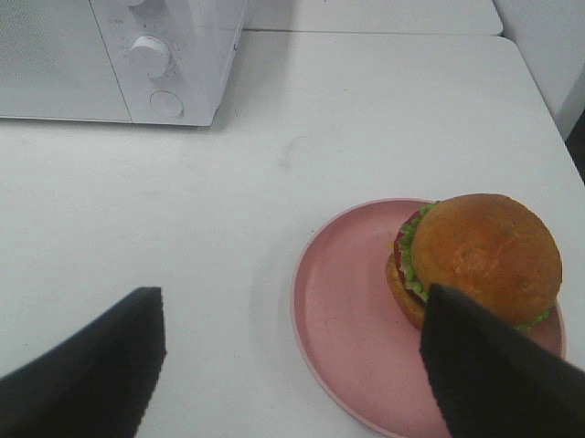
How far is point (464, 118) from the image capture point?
557 millimetres

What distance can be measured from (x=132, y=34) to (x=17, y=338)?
0.947 feet

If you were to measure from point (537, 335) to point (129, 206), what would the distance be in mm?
387

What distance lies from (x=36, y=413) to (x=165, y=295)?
348mm

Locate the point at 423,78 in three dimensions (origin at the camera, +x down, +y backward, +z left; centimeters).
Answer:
(-16.3, -61.1, -17.5)

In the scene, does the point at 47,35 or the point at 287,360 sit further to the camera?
the point at 47,35

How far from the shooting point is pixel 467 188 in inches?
18.86

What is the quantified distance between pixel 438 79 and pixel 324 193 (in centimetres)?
26.0

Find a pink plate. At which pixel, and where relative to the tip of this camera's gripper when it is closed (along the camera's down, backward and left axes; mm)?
[347, 319], offset (67, -259, -46)

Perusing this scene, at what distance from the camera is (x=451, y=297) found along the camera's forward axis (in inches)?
4.25

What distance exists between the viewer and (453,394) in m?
0.10

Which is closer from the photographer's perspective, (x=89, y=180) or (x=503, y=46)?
(x=89, y=180)

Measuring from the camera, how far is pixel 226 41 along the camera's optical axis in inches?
22.49

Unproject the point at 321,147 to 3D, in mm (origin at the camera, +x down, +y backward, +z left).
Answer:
(-62, -523, -33)

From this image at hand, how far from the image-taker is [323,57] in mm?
644

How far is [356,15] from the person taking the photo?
2.346 feet

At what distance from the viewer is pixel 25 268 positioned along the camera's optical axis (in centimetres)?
42.0

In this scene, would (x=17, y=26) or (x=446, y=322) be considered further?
(x=17, y=26)
